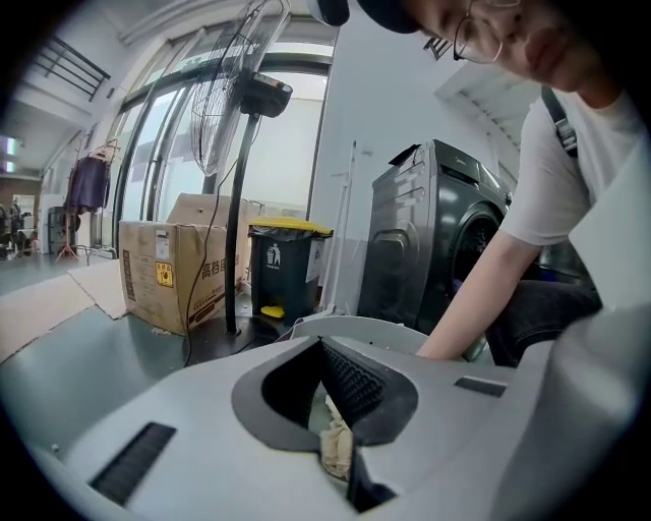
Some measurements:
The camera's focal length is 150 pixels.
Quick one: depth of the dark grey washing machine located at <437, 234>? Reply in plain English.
The dark grey washing machine located at <437, 234> is at a depth of 0.371 m.
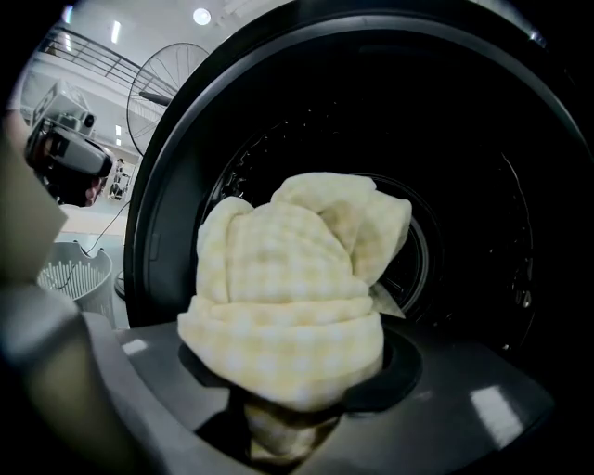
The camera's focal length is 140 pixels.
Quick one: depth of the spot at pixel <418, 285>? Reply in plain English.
The spot at pixel <418, 285> is at a depth of 0.368 m.
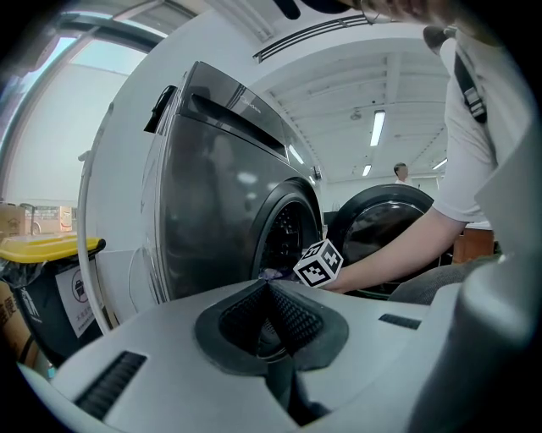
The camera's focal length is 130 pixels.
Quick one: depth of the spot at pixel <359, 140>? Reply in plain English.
The spot at pixel <359, 140> is at a depth of 2.487 m.
